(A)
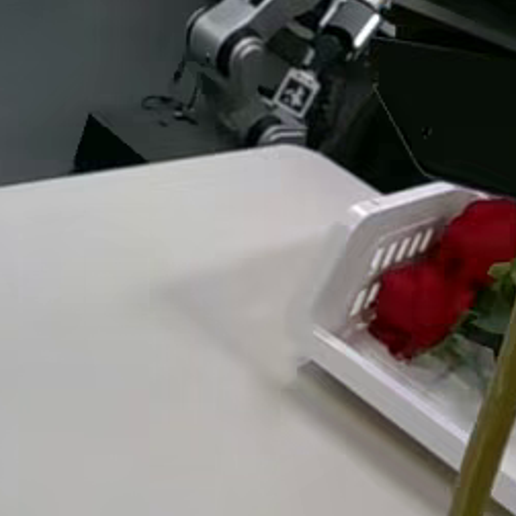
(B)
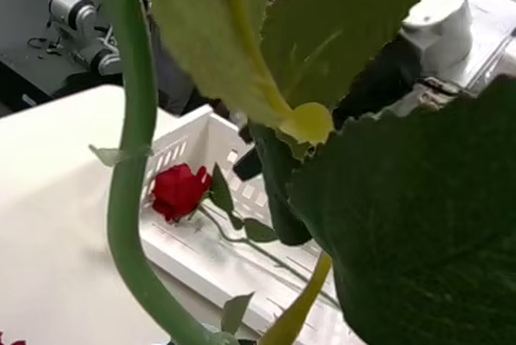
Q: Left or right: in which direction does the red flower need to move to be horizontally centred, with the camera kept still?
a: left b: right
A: b
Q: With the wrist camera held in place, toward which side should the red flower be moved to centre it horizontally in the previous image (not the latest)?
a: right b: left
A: b
